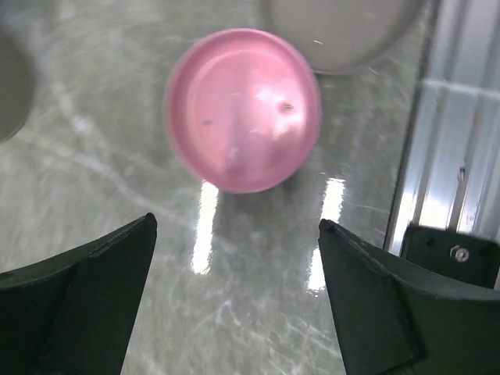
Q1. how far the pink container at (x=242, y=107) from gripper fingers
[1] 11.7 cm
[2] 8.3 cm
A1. [1] 11.7 cm

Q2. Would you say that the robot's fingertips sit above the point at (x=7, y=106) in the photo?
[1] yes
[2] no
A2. [2] no

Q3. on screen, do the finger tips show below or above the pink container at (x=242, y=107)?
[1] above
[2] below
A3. [2] below

